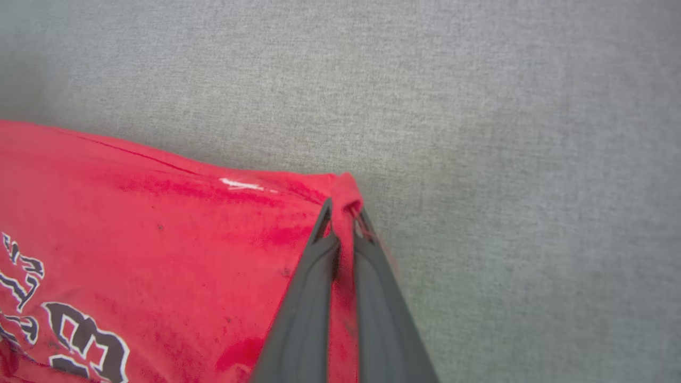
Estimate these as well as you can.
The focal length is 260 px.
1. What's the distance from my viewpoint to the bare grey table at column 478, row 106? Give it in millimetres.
around 136 millimetres
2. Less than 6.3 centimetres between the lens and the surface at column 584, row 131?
nope
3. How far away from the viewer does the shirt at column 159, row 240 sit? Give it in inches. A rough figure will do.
around 6 inches
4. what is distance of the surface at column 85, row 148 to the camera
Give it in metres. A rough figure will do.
around 0.17 metres
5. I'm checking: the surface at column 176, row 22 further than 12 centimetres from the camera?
yep
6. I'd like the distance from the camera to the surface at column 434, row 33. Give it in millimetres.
around 147 millimetres
